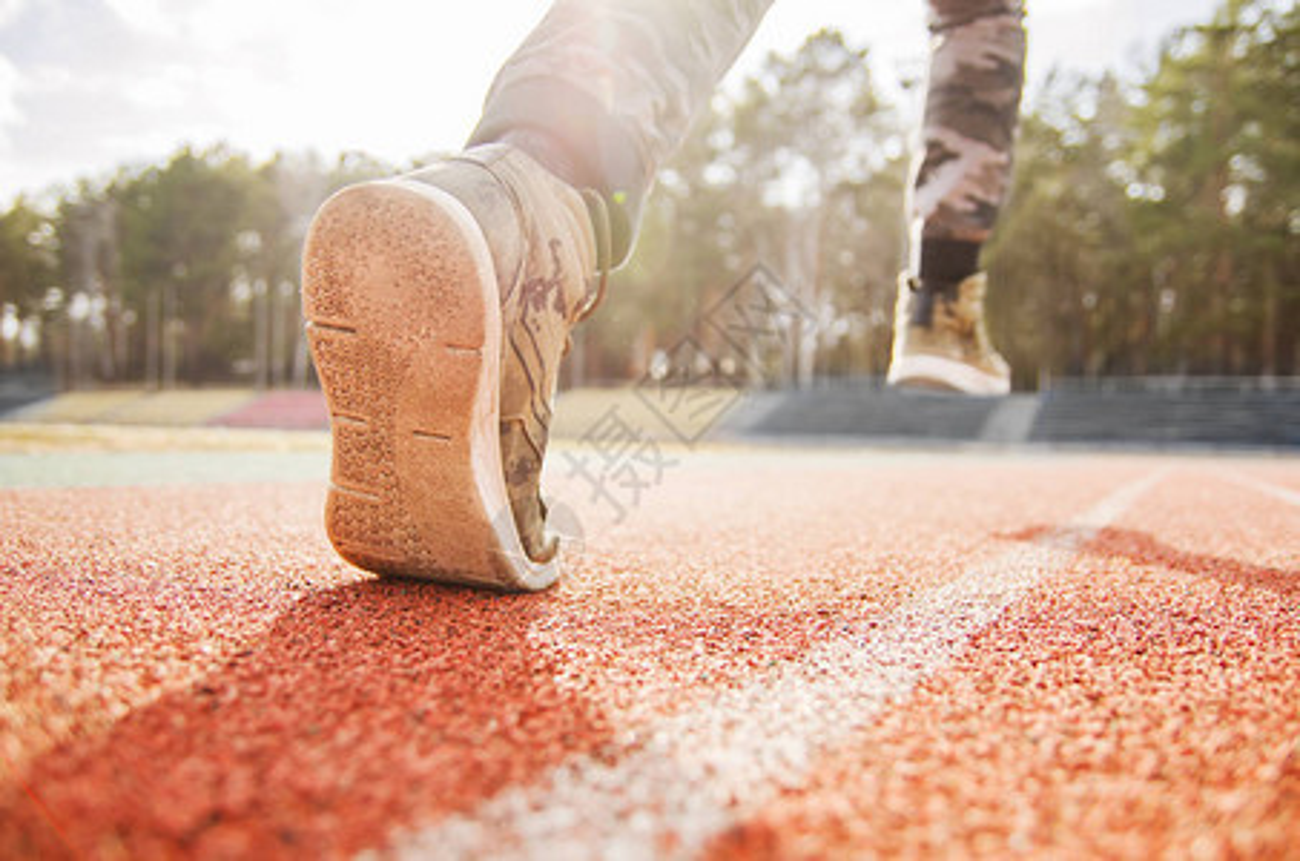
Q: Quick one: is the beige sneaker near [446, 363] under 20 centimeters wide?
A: yep
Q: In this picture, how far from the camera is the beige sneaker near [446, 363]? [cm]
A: 45.5 centimeters
